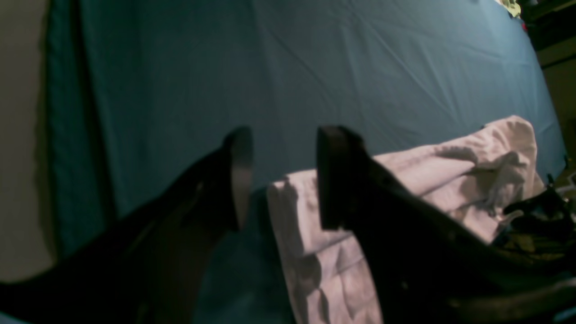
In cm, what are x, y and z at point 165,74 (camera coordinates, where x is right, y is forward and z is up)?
(-10.6, 20.2, 7.5)

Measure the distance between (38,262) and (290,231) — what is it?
163 millimetres

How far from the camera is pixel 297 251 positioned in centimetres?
19.6

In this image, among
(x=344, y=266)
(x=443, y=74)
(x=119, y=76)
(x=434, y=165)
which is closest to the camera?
(x=119, y=76)

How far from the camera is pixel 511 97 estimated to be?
27.13 inches

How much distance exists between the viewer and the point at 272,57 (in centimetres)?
26.5

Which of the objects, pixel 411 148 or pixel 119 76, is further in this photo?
pixel 411 148

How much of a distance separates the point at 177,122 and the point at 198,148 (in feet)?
0.086

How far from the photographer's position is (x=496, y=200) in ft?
1.437

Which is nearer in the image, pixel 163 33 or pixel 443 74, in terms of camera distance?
pixel 163 33

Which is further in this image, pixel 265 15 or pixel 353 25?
pixel 353 25

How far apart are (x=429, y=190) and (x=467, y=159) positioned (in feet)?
0.458

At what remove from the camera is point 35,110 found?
0.156 meters

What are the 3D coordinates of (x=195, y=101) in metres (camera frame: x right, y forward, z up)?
(-0.084, 0.211, 0.055)

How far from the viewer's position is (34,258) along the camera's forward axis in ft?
0.470

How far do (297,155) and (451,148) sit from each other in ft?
0.922

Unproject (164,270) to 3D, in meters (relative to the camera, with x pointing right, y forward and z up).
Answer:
(-0.033, 0.063, -0.027)

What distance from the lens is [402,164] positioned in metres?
0.324

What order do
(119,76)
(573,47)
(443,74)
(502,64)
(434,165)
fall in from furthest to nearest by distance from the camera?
1. (573,47)
2. (502,64)
3. (443,74)
4. (434,165)
5. (119,76)

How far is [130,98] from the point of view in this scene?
0.607 ft

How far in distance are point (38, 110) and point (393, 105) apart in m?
0.380

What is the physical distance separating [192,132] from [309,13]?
22.2 centimetres

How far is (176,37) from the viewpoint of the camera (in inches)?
8.42
